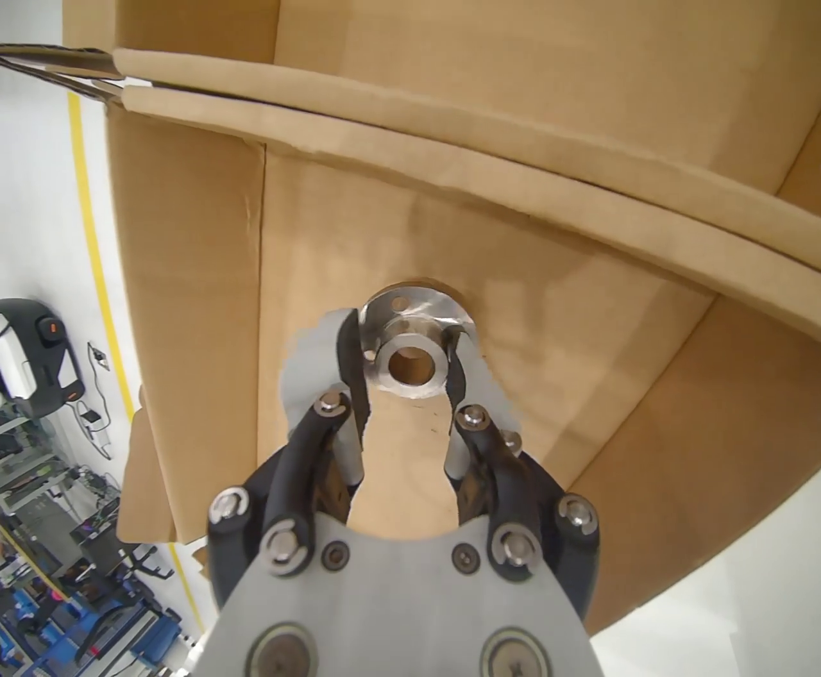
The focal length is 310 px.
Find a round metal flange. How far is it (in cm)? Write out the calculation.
Location: (403, 323)
Edges: (378, 386), (442, 292)
Span in the image = sqrt((442 - 378)**2 + (386 - 292)**2) = 114 px
Actual span ~ 4.7 cm
Distance from the camera = focal length * actual span / span in the image = 310 * 4.7 / 114 = 12.8 cm
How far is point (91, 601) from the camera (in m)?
2.172
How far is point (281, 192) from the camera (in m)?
0.153
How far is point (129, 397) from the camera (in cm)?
178.5
